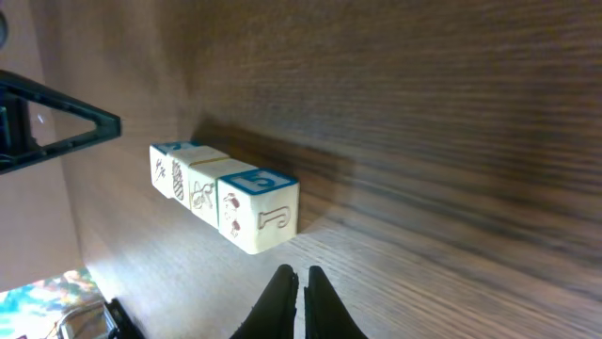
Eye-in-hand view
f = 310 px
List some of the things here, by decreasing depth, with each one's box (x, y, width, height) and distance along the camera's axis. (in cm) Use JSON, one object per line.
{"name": "white toy block", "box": [150, 141, 50, 58], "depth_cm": 19.9}
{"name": "white toy block", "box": [168, 146, 62, 63], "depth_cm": 17.7}
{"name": "white toy block", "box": [188, 158, 69, 70], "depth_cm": 15.9}
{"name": "white toy block", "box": [217, 169, 82, 85], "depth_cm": 13.6}

